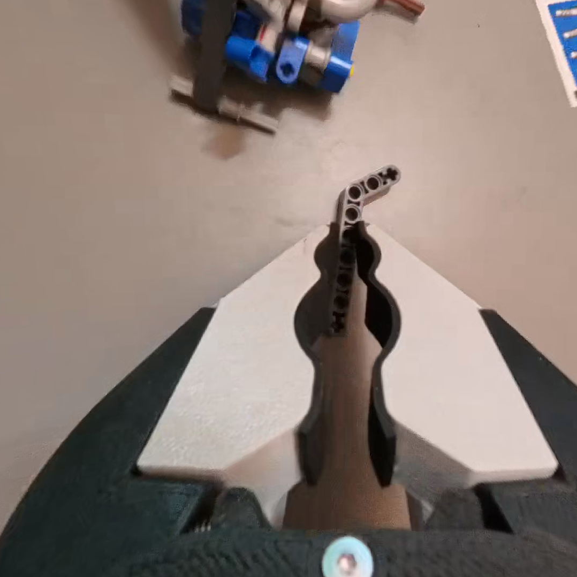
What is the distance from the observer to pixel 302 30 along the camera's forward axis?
14.1 cm

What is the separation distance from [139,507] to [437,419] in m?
0.04

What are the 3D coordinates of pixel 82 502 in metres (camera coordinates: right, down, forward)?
(-0.027, 0.029, 0.066)

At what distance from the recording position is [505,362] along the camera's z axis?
0.08 metres

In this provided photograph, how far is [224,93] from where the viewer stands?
0.16 metres

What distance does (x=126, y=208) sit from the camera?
0.518ft

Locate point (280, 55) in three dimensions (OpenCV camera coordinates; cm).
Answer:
(-0.2, -7.6, 13.7)

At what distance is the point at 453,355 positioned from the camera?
0.262ft

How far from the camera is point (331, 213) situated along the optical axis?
0.16 m

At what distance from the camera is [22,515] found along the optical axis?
6.5cm

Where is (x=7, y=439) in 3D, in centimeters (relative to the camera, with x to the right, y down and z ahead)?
(-8.6, 4.6, 15.3)

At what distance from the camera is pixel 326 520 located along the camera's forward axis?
0.15 m

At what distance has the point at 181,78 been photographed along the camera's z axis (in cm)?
15.7
